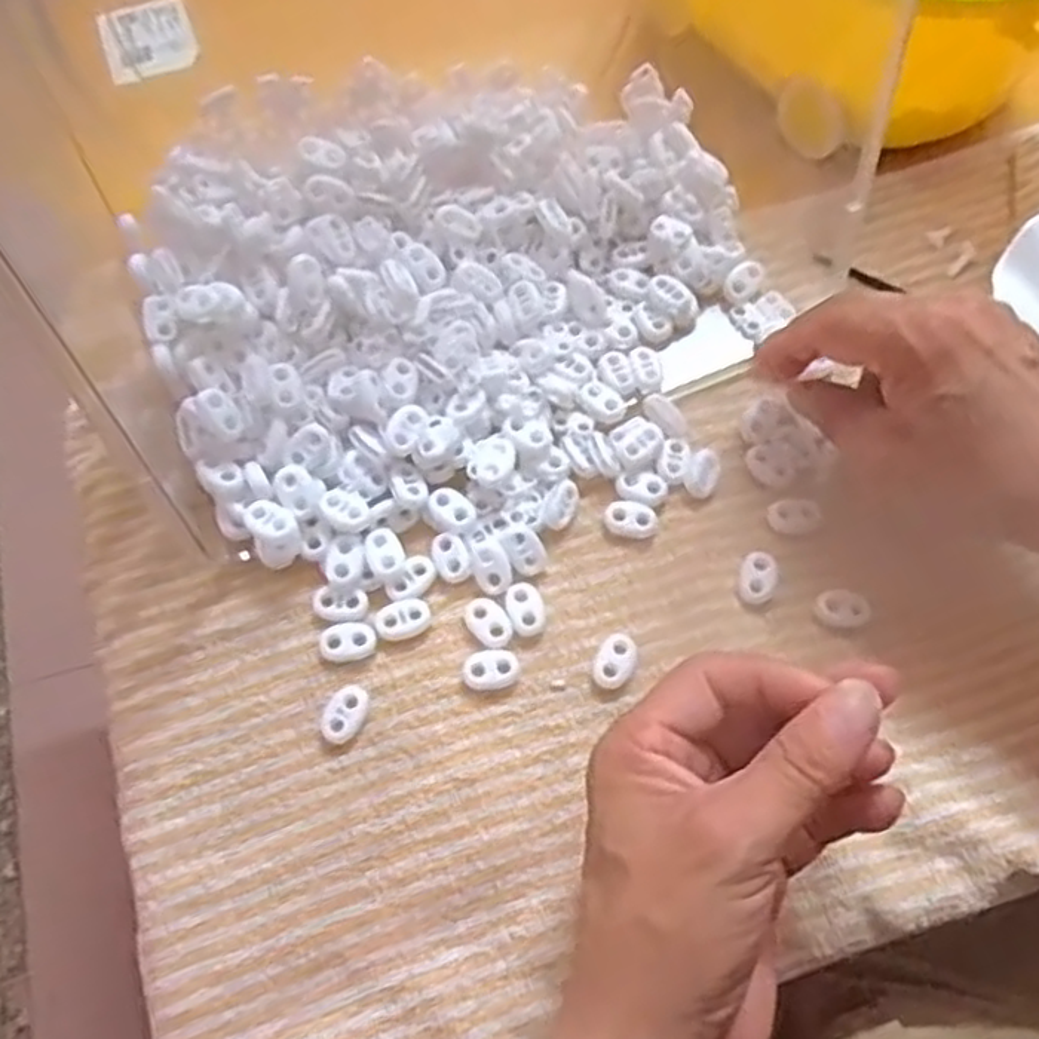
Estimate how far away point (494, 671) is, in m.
0.366
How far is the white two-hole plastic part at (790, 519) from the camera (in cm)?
39.3
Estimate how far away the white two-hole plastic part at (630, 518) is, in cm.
39.3
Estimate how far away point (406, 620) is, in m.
0.372
